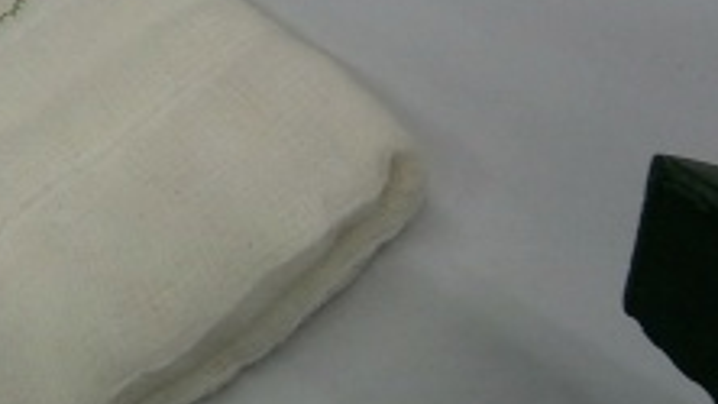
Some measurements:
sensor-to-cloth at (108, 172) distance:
137 mm
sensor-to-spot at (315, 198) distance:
131 mm
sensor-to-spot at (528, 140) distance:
155 mm
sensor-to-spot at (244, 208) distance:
132 mm
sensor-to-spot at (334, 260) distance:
136 mm
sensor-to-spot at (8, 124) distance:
147 mm
